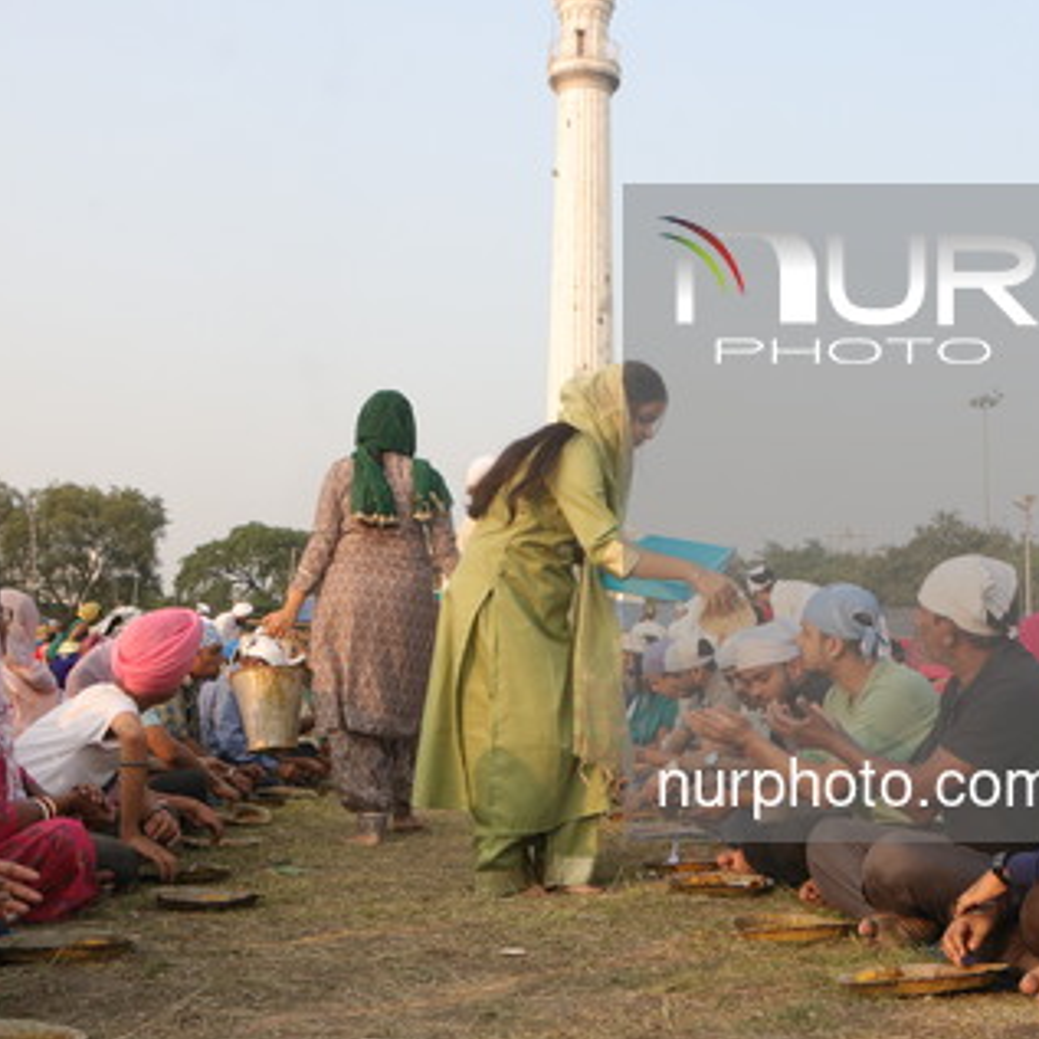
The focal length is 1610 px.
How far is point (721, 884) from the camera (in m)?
5.30
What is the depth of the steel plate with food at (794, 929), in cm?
429.7
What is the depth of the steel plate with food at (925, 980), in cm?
348.0
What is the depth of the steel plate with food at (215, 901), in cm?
496.3
